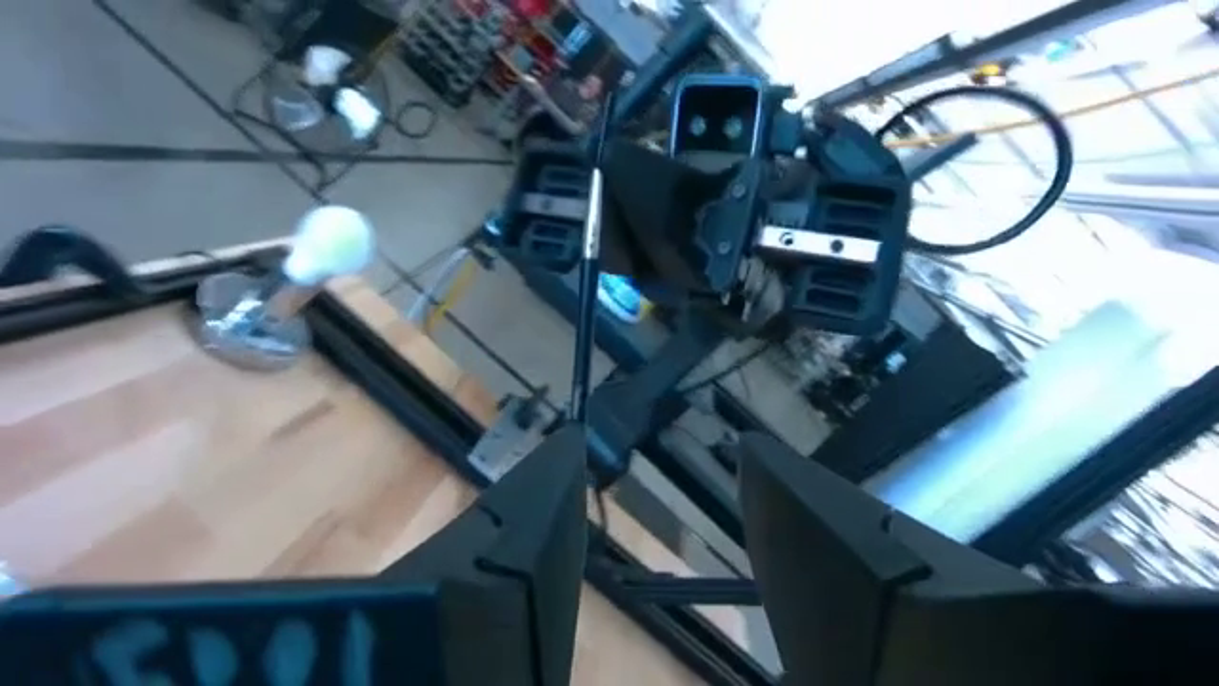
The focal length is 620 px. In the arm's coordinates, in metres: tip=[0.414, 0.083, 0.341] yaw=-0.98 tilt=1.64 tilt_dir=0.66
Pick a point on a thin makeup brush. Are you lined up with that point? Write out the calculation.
Thin makeup brush: pixel (591, 248)
Spot straight below the gripper: below the picture
Error right in the picture ≈ -0.031 m
Error up in the picture ≈ 0.153 m
Picture right, in the arm's axes = (cos(yaw), sin(yaw)) = (cos(-0.98), sin(-0.98)) = (0.557, -0.830)
Picture up, in the arm's axes = (-sin(yaw), cos(yaw)) = (0.830, 0.557)
Move = error right × picture right + error up × picture up = -0.031 × (0.557, -0.830) + 0.153 × (0.830, 0.557) = (0.110, 0.111) m
New position = tip + move = (0.414, 0.083) + (0.110, 0.111) = (0.524, 0.194) m
Distance to move = √(0.110² + 0.111²) = 0.156 m
Lined up (within 0.02 m)? 0.156 ≥ 0.02, so no
